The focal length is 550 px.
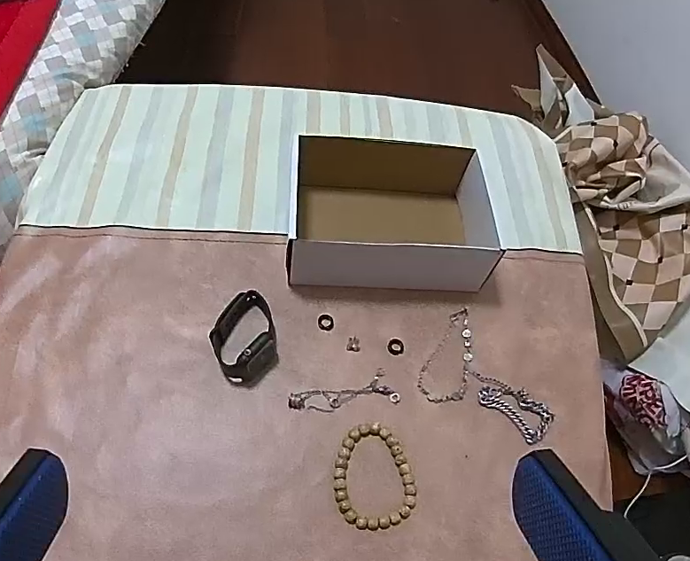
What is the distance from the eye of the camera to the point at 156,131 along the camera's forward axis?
0.557 m

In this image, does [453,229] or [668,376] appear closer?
[453,229]

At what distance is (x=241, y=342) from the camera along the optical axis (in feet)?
1.457

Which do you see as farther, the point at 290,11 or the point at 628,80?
the point at 290,11

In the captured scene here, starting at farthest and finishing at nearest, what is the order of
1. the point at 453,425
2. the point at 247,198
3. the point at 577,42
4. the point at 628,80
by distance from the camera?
the point at 577,42 > the point at 628,80 > the point at 247,198 > the point at 453,425

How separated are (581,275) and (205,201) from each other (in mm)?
388

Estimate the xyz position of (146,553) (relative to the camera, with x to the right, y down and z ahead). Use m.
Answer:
(-0.142, 0.201, 0.344)

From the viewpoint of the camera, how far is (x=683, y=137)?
0.981 m

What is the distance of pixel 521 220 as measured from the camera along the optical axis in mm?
554

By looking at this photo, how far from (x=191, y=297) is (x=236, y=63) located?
104.1 cm

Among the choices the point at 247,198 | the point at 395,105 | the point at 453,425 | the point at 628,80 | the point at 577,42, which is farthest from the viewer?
the point at 577,42

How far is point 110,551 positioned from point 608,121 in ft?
3.330

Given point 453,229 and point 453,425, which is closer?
point 453,425

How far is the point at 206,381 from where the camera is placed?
1.385 ft

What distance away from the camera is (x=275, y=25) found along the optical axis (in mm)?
1426

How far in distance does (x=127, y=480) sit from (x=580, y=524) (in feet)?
1.215

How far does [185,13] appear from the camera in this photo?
141.9 cm

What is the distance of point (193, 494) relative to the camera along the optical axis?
0.373 metres

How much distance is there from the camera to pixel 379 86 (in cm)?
132.8

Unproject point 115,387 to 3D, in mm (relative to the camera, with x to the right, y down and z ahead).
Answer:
(-185, 87, 408)

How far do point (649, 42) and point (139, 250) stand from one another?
3.984ft

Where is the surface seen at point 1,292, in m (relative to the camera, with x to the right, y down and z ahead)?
(-0.319, 0.009, 0.434)

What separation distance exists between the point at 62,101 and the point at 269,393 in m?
0.432
